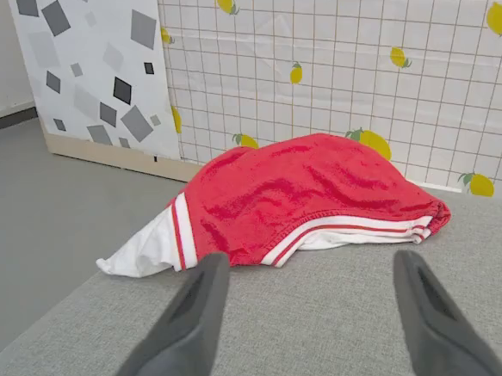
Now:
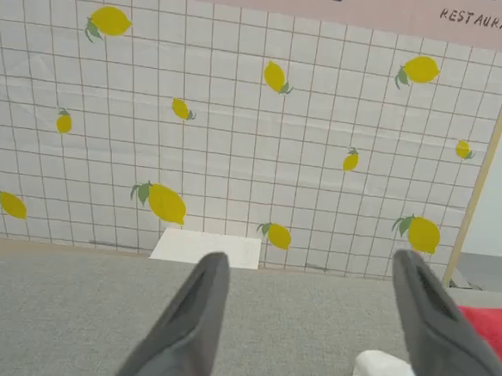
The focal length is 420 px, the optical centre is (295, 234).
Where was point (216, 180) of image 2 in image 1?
[423, 126]
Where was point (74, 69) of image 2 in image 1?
[308, 25]
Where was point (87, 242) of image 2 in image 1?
hidden
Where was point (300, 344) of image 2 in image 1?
out of view
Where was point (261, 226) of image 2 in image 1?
[463, 176]
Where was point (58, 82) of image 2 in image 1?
[294, 37]
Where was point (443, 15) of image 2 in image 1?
out of view
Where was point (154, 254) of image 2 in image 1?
hidden
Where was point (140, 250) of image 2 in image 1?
hidden
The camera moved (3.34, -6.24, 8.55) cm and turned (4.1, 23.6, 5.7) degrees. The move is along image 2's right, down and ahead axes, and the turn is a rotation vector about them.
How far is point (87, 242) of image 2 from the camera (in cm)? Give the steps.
In image 1: hidden, so can't triangulate
Depth by eye ≈ 97.3 cm
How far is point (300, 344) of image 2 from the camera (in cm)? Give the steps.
In image 1: out of view, so can't triangulate
Depth by eye ≈ 34.6 cm
